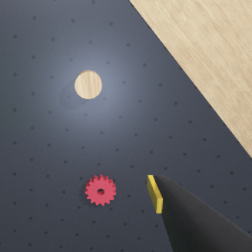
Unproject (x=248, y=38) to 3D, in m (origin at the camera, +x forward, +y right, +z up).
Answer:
(1.302, 0.552, 0.403)

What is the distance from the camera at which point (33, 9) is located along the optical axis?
1.058ft

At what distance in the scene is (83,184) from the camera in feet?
1.332

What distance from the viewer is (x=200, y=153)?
1.357 feet

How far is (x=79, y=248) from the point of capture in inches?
17.30

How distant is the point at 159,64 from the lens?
1.200 ft

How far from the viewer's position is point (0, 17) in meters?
0.319

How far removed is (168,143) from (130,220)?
13.6cm

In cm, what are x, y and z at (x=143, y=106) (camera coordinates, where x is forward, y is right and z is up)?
(38.1, 2.3, 2.6)

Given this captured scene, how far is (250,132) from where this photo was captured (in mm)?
1451

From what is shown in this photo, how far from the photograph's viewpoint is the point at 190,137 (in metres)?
0.404

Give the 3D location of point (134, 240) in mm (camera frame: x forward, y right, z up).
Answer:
(447, 12, -180)

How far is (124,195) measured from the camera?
420 mm
